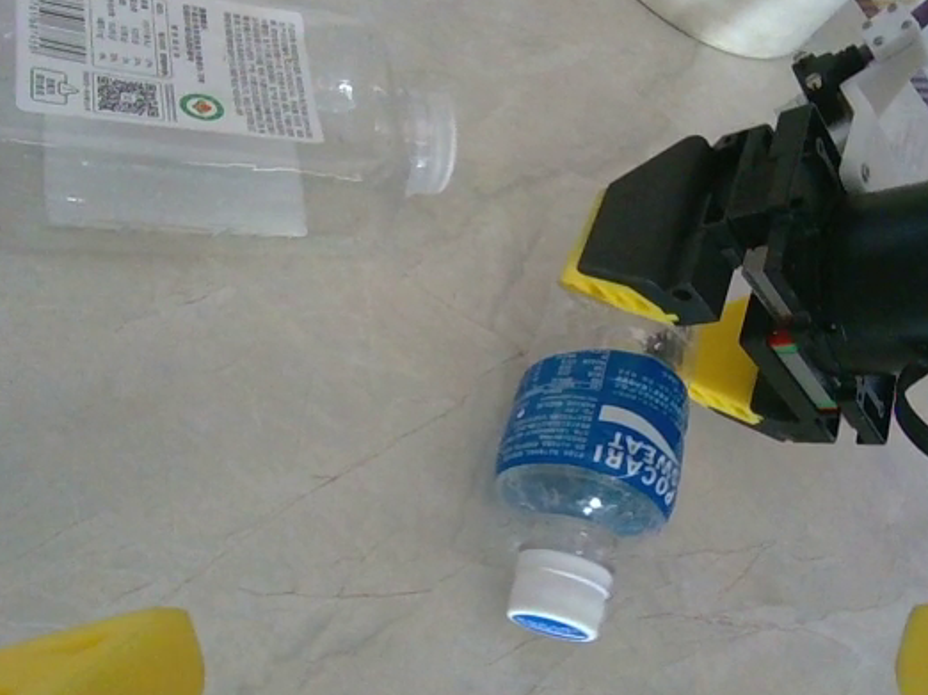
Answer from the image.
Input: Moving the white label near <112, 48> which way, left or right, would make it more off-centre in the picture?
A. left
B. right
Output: A. left
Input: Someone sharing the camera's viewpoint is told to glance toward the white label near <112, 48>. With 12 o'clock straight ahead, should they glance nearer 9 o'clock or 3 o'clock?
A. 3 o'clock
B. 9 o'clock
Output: B. 9 o'clock
